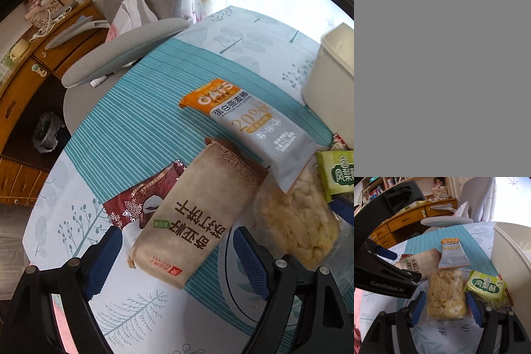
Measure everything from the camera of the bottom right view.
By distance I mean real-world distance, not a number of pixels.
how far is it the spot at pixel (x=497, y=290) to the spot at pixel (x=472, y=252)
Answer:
4.9 inches
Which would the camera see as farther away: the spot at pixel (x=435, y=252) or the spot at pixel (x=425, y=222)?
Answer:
the spot at pixel (x=425, y=222)
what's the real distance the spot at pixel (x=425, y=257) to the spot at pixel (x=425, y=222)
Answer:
8.5 inches
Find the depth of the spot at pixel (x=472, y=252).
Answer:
7.9 inches
